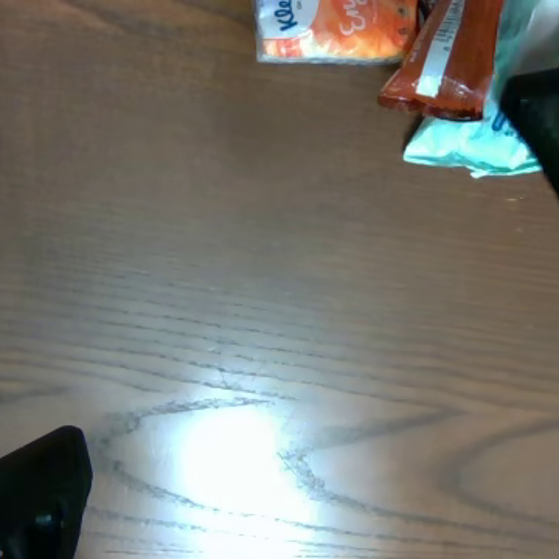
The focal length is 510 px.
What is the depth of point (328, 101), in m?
0.26
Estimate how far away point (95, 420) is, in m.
0.27
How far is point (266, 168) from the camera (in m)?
0.26
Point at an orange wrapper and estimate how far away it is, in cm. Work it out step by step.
Pixel: (350, 31)
Endpoints: (258, 31), (415, 31)
Apparent size = 415 - 258 = 157 px
True size ≈ 7.1 cm
Distance from the camera = focal length · true size / apparent size = 510 · 7.1 / 157 = 23.1 cm
